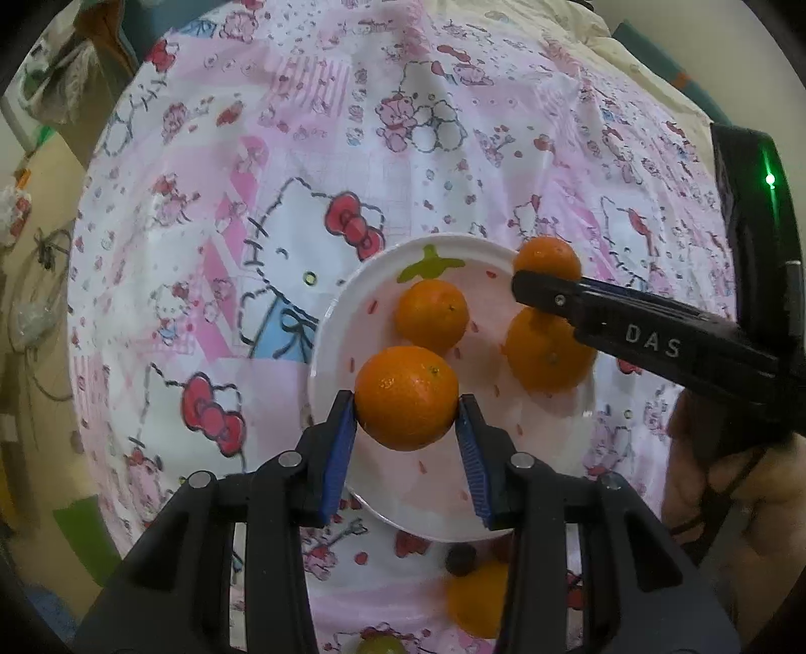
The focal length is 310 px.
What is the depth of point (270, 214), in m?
0.188
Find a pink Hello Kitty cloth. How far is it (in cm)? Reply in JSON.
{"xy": [278, 144], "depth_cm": 20.2}
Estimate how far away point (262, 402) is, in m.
0.156
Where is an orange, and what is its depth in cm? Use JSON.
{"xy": [407, 389], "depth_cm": 10.6}
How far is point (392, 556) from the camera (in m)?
0.154
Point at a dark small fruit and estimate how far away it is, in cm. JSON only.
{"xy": [460, 562], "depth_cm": 15.5}
